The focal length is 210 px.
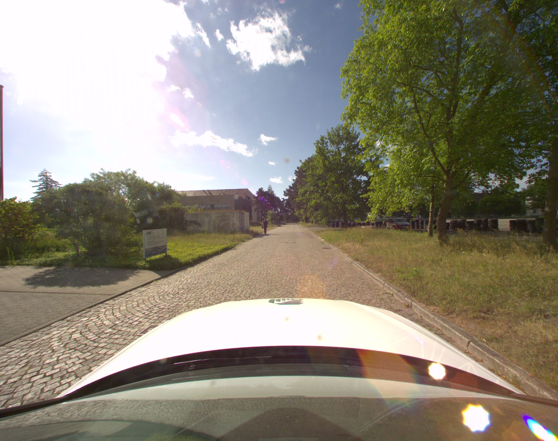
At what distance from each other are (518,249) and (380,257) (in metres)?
3.09

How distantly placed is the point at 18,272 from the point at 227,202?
62.4 metres

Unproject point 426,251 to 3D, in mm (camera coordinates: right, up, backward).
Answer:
(4816, -1060, -7025)

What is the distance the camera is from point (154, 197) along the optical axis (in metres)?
22.4

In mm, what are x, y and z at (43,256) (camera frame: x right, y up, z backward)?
(-9505, -1447, -8276)

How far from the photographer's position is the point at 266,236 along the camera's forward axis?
2050 centimetres

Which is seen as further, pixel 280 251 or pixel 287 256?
pixel 280 251

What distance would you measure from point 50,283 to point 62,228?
3.94 meters

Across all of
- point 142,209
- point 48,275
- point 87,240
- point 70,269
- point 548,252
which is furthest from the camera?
point 142,209

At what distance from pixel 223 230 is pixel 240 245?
8.36 meters

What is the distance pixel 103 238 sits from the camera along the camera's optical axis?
31.7 feet

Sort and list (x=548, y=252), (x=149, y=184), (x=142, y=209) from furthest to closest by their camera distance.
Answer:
(x=149, y=184) → (x=142, y=209) → (x=548, y=252)

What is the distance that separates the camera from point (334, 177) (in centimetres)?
2227

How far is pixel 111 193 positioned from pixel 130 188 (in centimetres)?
1556

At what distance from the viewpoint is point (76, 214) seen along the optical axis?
800 cm

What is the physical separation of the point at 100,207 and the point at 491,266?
12941 mm

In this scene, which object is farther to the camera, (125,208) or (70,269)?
(125,208)

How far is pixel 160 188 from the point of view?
25411 mm

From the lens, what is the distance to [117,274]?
604 cm

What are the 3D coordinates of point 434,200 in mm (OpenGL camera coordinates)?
(8243, 1024, -11358)

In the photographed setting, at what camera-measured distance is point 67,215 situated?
24.9 ft

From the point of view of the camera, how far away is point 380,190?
8.88 metres
